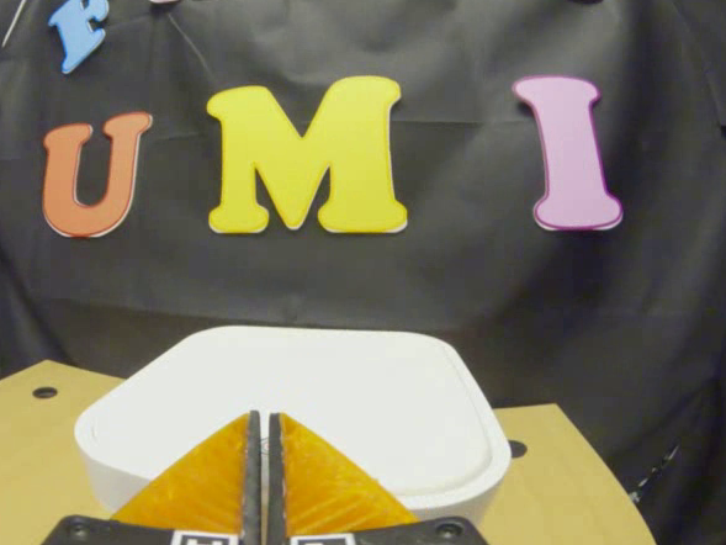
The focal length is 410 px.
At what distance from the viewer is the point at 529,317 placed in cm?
62.5

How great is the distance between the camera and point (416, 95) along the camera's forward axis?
1.978 feet

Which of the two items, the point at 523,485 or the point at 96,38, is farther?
the point at 96,38

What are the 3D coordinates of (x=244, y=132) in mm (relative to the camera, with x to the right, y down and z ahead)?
(-198, -280, 627)

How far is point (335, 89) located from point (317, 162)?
15.4cm

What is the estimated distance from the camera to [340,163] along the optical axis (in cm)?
62.6

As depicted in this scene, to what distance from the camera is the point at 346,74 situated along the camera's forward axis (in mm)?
608

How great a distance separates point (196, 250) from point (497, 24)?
29.54 inches

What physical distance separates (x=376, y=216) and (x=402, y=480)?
529 millimetres

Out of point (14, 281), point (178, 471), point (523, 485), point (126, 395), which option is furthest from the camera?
point (14, 281)

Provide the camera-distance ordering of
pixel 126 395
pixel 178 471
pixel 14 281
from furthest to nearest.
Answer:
1. pixel 14 281
2. pixel 126 395
3. pixel 178 471

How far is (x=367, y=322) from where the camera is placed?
25.60 inches

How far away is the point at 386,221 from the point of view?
0.632 meters

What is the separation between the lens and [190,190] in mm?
647

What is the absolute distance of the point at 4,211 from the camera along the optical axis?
2.123 feet

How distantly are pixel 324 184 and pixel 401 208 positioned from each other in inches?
5.25

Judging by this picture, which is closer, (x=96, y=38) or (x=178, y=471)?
(x=178, y=471)

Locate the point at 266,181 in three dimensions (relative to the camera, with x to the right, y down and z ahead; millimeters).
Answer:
(-158, -174, 635)

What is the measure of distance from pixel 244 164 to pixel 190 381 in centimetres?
52.4

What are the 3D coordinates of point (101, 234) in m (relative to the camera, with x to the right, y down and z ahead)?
(-0.524, -0.086, 0.667)

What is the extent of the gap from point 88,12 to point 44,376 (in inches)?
41.40

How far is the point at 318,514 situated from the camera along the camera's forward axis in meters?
0.085
